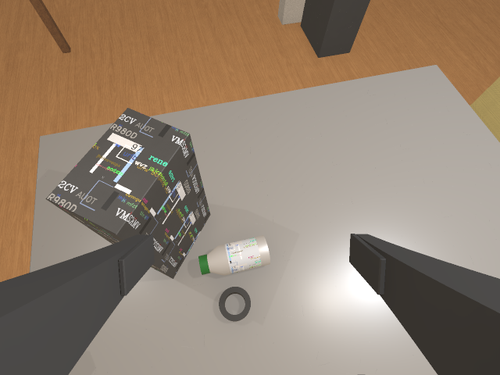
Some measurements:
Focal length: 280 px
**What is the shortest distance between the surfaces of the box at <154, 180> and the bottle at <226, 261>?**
About 0.025 m

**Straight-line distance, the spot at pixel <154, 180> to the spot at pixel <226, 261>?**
About 0.205 m

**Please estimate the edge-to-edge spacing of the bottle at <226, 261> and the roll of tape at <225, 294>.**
About 0.019 m

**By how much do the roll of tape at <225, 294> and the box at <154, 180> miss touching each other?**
About 0.084 m

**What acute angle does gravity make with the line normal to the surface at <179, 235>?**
About 90 degrees

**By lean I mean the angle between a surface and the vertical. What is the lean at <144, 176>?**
About 90 degrees

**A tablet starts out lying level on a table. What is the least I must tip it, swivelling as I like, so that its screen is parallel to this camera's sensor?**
About 27 degrees

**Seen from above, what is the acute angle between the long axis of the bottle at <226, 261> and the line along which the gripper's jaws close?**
About 14 degrees

